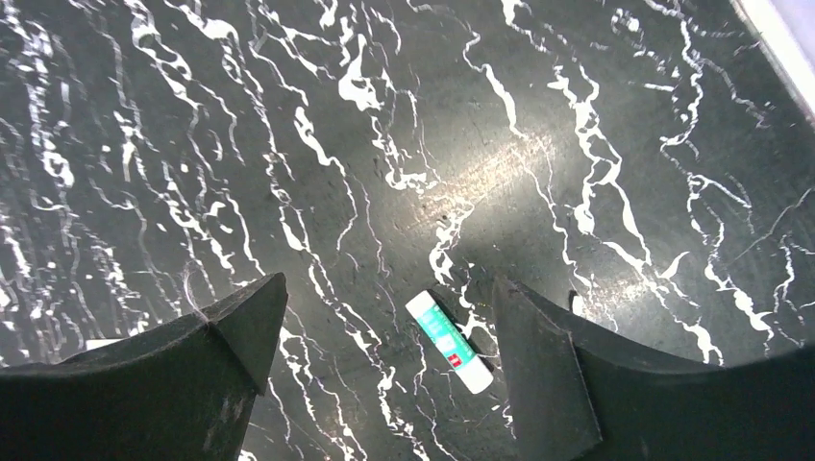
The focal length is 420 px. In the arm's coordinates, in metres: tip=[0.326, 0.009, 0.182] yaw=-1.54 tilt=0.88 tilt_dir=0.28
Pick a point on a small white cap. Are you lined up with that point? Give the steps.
Small white cap: at (474, 374)
Spot straight below the gripper: (459, 251)
Gap right in the picture ≈ 0.012 m
Gap up in the picture ≈ -0.090 m
Picture right, in the arm's axes = (cos(yaw), sin(yaw)) = (cos(-1.54), sin(-1.54)) = (0.031, -1.000)
Picture up, in the arm's axes = (-sin(yaw), cos(yaw)) = (1.000, 0.031)
Move = gap right × picture right + gap up × picture up = 0.012 × (0.031, -1.000) + (-0.090) × (1.000, 0.031) = (-0.090, -0.015) m
New position = tip + move = (0.326, 0.009) + (-0.090, -0.015) = (0.236, -0.006) m
Length of the move = √((-0.090)² + (-0.015)²) = 0.091 m
Lined up (within 0.02 m)? 0.091 ≥ 0.02, so no
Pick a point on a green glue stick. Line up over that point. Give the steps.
Green glue stick: at (436, 326)
Spot straight below the gripper: (459, 251)
Gap right in the picture ≈ -0.015 m
Gap up in the picture ≈ -0.055 m
Picture right, in the arm's axes = (cos(yaw), sin(yaw)) = (cos(-1.54), sin(-1.54)) = (0.031, -1.000)
Picture up, in the arm's axes = (-sin(yaw), cos(yaw)) = (1.000, 0.031)
Move = gap right × picture right + gap up × picture up = -0.015 × (0.031, -1.000) + (-0.055) × (1.000, 0.031) = (-0.055, 0.013) m
New position = tip + move = (0.326, 0.009) + (-0.055, 0.013) = (0.271, 0.022) m
Length of the move = √((-0.055)² + 0.013²) = 0.057 m
Lined up already (within 0.02 m)? 0.057 ≥ 0.02, so no
